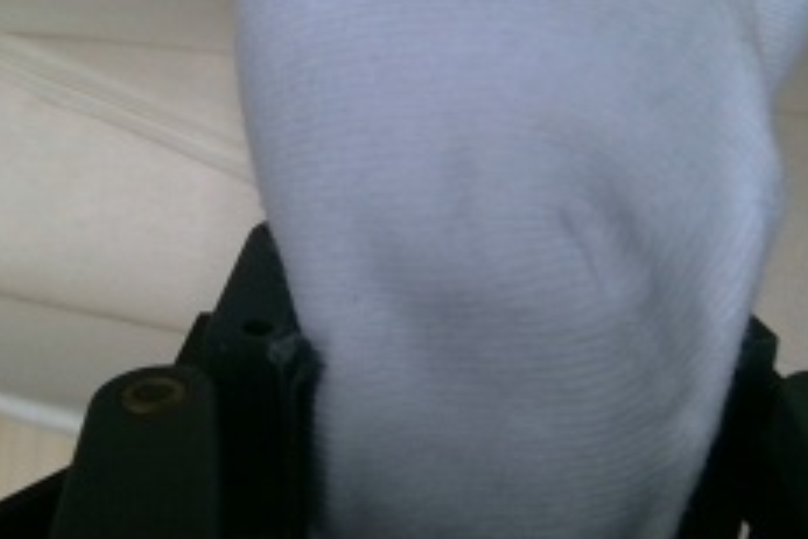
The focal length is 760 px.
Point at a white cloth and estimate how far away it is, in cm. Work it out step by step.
Location: (526, 33)
Edges: (281, 248), (764, 248)
Span in pixels = 764 − 281 = 483 px
True span ≈ 5.0 cm
Depth = focal length × true span ÷ span in pixels = 760 × 5.0 ÷ 483 = 7.9 cm
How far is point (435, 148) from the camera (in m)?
0.08
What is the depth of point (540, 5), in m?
0.08
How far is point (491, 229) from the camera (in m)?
0.07
